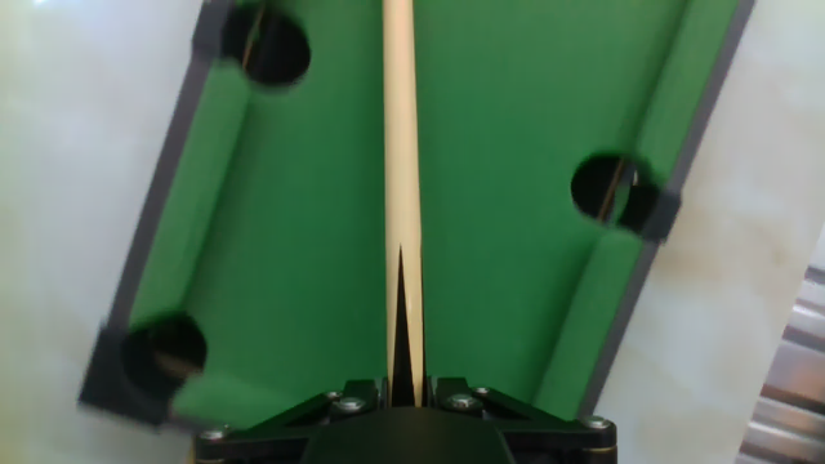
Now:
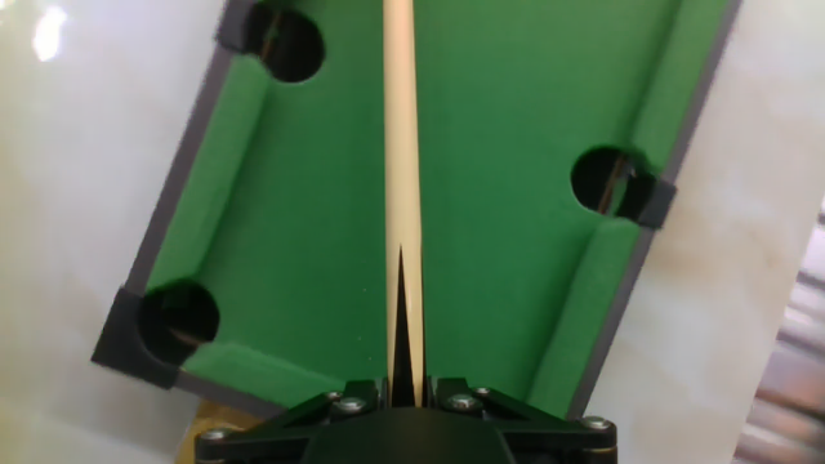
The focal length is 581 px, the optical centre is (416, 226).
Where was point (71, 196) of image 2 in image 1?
[48, 216]
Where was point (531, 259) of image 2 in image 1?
[531, 274]
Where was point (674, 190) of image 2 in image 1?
[679, 202]
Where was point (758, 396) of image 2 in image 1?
[763, 394]
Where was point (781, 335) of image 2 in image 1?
[788, 332]
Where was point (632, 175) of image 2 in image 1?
[635, 182]
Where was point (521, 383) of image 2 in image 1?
[522, 400]
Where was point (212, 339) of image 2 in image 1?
[201, 367]
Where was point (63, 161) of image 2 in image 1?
[38, 180]
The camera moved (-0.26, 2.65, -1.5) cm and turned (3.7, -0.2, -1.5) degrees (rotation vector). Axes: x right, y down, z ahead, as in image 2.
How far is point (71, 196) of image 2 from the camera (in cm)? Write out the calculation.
In image 1: (48, 216)
Lens distortion: small
Corrected for the turn = (48, 216) rotated by (-3.7, 0.2, 1.5) degrees = (51, 244)
Disparity in y = 244 - 196 = 48 px
Pixels from centre = 244 - 226 = 18 px
Depth = (focal length * move down - pixels from centre * move ahead) / disparity = (581 * 2.65 - 18 * (-1.5)) / 48 = (1539.65 - (-27)) / 48 = 1566.65 / 48 = 32.6 cm
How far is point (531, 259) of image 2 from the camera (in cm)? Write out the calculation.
In image 1: (531, 274)
Lens distortion: small
Corrected for the turn = (531, 274) rotated by (-3.7, 0.2, 1.5) degrees = (532, 315)
Disparity in y = 315 - 259 = 56 px
Pixels from centre = 315 - 226 = 89 px
Depth = (focal length * move down - pixels from centre * move ahead) / disparity = (581 * 2.65 - 89 * (-1.5)) / 56 = (1539.65 - (-133.5)) / 56 = 1673.15 / 56 = 29.9 cm
